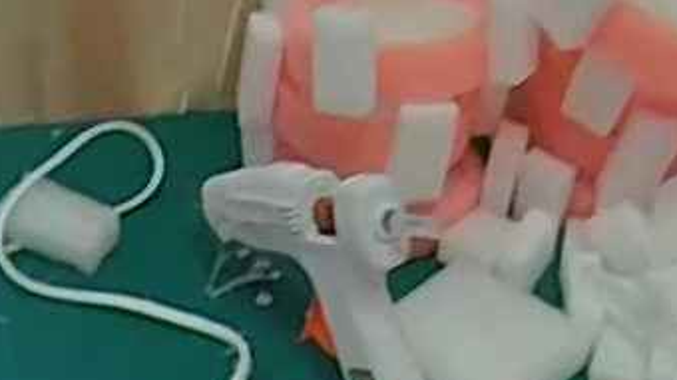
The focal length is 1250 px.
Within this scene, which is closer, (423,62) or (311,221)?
(311,221)

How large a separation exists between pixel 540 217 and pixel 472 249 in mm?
39

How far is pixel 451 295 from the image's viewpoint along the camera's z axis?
1.824ft

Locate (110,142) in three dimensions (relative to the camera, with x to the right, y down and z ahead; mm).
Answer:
(-110, -23, 606)

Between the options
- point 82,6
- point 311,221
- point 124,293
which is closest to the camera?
point 311,221

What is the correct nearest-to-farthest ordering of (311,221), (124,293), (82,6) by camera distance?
(311,221) < (124,293) < (82,6)

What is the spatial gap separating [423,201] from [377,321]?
10.1 cm

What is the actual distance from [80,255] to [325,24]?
15.3 centimetres

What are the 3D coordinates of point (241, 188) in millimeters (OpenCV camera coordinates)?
(-40, -1, 514)

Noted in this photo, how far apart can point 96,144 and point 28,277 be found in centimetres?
7.9

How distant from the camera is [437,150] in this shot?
1.808ft

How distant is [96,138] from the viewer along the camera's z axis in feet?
1.975

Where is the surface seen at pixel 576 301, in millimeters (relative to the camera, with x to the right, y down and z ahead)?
(104, 49, 543)

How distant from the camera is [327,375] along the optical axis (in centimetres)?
51.9

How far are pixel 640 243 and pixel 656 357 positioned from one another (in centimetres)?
6.3

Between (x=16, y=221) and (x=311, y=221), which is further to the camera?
(x=16, y=221)

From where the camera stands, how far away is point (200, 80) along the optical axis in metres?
0.673

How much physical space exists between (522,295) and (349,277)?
11.1 cm

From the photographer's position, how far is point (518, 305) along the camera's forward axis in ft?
1.809

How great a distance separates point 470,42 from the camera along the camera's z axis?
0.553 metres

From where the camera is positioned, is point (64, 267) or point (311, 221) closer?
point (311, 221)

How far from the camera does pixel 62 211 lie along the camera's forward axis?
57.0 cm

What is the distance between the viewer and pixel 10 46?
29.80 inches
